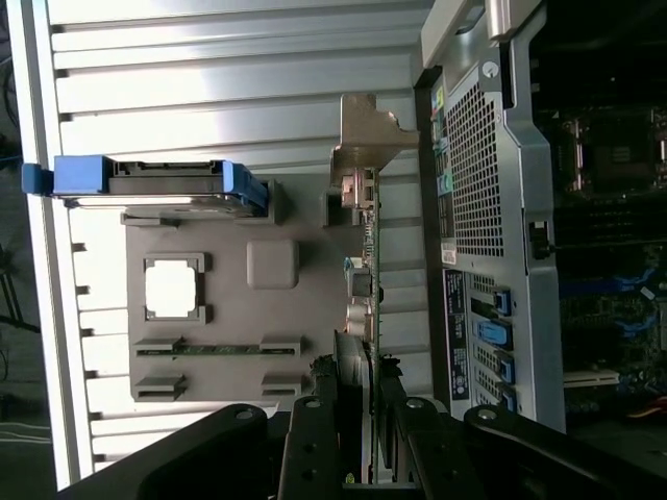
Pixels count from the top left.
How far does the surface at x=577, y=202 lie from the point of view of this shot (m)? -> 0.361
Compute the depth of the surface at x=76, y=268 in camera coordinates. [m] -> 0.380
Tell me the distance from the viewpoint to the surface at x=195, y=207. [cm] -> 24.8
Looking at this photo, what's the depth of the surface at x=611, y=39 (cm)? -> 34.4
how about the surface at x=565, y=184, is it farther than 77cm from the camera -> Nope
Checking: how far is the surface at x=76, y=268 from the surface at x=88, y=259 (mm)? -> 13
